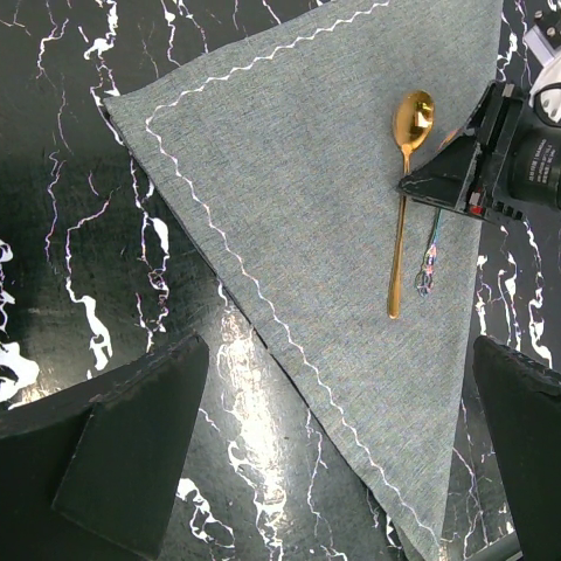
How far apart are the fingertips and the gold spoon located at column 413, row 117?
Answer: 322 millimeters.
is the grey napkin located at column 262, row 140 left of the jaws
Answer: Yes.
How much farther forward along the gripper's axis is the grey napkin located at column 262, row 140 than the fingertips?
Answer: 247 millimeters.
